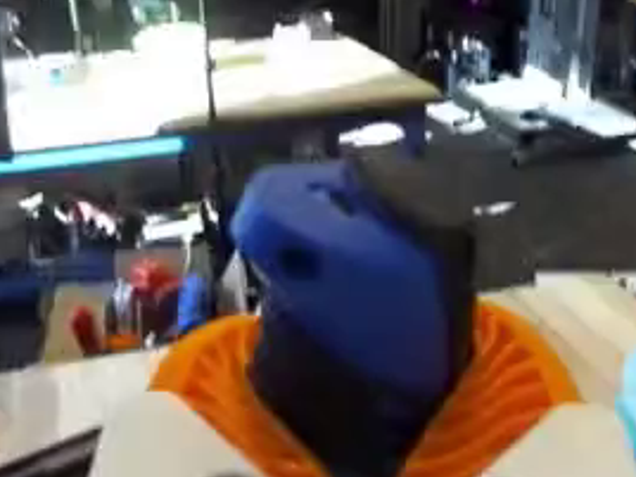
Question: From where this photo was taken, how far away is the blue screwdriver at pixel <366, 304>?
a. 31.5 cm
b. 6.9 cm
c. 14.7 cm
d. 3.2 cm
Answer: c

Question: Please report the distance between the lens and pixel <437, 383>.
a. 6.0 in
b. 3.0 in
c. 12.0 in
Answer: a

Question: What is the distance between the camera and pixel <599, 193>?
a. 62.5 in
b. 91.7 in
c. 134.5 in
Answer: c

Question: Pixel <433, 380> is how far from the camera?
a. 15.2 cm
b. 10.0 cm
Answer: a

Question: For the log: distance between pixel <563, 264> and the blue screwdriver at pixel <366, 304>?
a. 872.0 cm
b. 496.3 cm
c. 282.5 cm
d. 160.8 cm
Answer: c

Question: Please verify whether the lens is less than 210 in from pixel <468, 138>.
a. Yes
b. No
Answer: a

